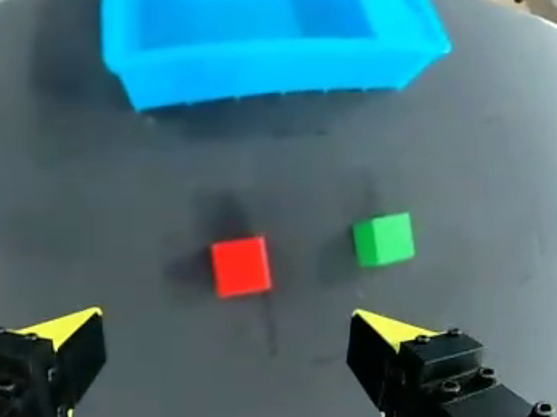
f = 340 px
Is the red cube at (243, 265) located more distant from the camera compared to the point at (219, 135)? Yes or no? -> No
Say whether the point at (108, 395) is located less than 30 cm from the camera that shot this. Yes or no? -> Yes
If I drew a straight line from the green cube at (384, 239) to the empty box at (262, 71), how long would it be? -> 13.2 cm
